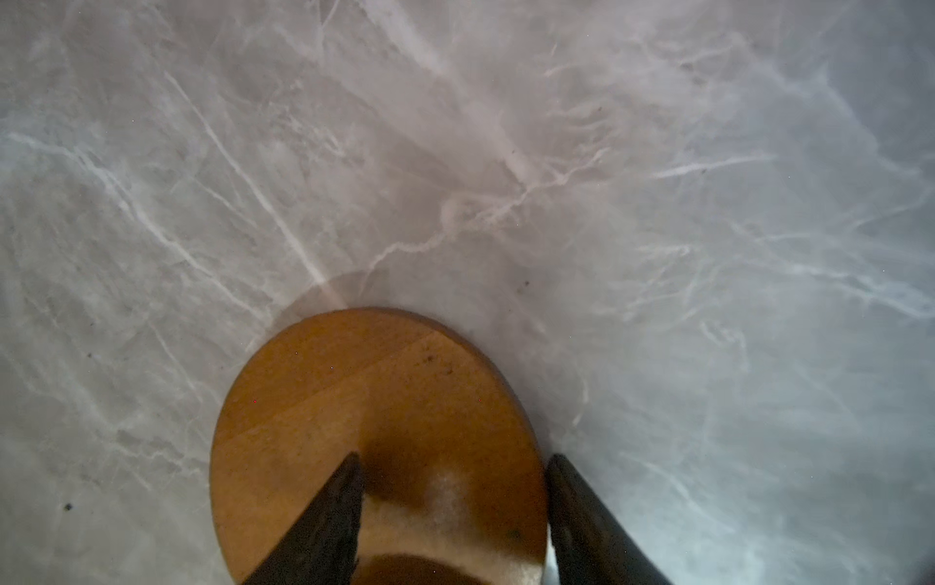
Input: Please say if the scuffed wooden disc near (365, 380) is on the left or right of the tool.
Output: left
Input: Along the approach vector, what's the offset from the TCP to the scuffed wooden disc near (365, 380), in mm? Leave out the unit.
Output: 12
